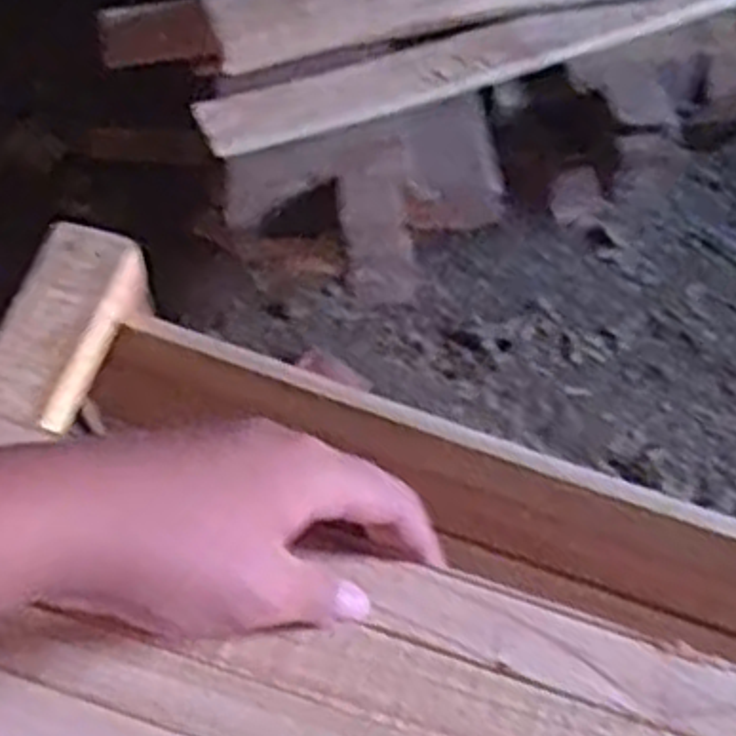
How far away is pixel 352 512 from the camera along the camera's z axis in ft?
1.38

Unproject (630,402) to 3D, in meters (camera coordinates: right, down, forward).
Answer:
(0.200, 0.026, 0.884)

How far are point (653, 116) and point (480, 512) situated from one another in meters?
0.21

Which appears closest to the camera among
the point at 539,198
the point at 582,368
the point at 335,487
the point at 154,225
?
the point at 335,487

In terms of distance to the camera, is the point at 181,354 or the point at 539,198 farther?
the point at 539,198

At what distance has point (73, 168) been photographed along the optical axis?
1008 millimetres

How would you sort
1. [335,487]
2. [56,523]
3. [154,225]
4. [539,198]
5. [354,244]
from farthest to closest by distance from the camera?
[154,225] > [539,198] > [354,244] > [335,487] > [56,523]

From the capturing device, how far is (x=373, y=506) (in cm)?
42.9

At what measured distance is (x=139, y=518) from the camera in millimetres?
349

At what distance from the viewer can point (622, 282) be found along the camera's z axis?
93.2 cm

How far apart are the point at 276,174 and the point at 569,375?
41.1cm

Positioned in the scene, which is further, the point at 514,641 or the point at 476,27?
the point at 476,27

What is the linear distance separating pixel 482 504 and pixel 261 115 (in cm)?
20.5

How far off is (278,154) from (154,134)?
0.50 m

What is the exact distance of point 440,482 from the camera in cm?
52.9

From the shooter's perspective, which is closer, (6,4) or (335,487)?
(335,487)

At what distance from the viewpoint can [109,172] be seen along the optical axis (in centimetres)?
101.5

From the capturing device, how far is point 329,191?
0.55m

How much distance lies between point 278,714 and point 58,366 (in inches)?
7.05

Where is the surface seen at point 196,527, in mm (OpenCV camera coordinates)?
(-52, 49, 358)

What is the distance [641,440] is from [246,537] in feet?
1.82

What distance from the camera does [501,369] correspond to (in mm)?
894

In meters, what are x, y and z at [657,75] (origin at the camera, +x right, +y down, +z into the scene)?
(0.140, -0.141, 0.566)
